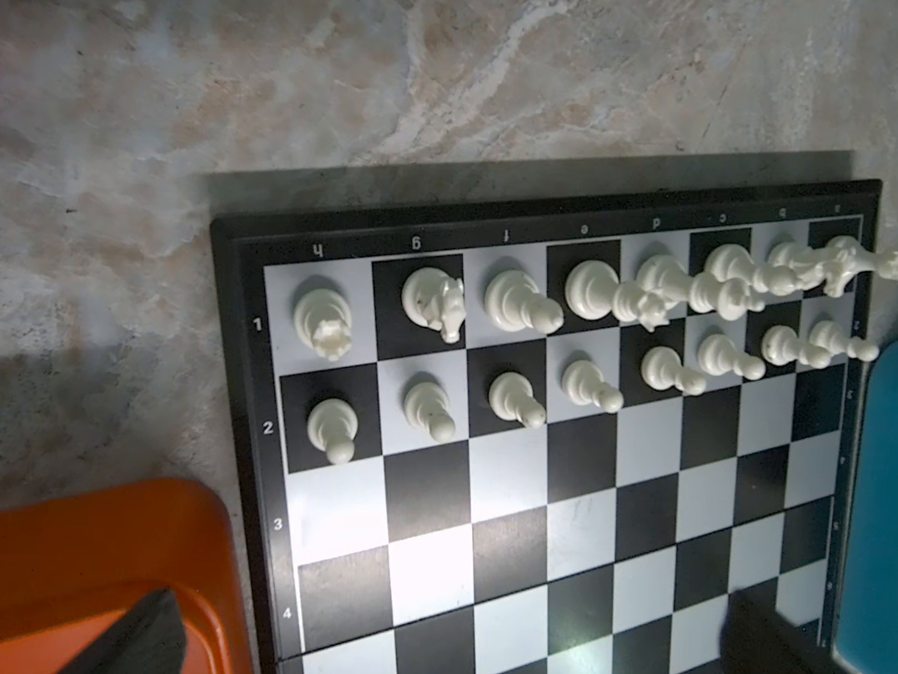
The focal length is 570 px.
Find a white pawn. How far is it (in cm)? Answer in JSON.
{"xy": [587, 386], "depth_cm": 20.9}
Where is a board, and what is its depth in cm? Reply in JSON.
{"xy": [492, 584], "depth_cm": 21.9}
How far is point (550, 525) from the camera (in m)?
0.223
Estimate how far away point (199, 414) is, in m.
0.189
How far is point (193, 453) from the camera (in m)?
0.190
